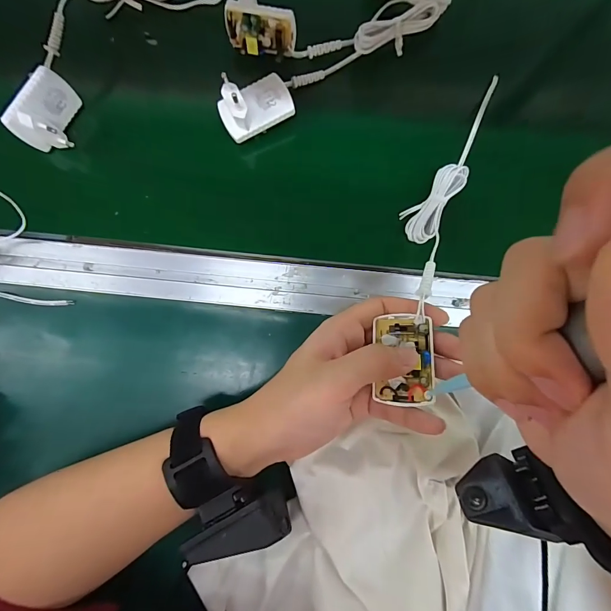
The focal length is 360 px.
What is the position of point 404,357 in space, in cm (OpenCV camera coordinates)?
(5.9, 3.1, 21.3)

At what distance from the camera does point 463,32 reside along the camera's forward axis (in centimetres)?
37.4

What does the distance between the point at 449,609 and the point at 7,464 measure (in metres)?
0.349

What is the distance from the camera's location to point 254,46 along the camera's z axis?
308 mm

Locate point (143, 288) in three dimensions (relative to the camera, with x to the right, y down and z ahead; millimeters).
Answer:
(-139, -14, 301)

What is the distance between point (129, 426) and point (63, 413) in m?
0.055

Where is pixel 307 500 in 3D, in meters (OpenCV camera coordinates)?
(0.001, 0.140, 0.256)

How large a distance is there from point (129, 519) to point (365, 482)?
6.38 inches

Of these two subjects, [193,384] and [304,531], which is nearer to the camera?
[304,531]

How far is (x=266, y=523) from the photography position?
0.226 m

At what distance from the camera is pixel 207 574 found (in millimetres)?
273

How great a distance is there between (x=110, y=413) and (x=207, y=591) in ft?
0.519

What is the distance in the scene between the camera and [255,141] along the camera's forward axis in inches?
12.53

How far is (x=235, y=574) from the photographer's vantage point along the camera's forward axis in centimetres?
27.0

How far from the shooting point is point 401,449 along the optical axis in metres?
0.256

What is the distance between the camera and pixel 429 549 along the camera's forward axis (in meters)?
0.248

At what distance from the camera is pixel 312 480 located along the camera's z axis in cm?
26.0

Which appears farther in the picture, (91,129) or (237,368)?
(91,129)

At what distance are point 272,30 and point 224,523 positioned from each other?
0.385 metres

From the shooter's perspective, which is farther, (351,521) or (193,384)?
(193,384)

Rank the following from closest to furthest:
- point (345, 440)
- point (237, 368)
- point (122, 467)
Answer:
point (122, 467)
point (345, 440)
point (237, 368)

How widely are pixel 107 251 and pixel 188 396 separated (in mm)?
142

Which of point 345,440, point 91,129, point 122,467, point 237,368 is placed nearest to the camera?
point 122,467
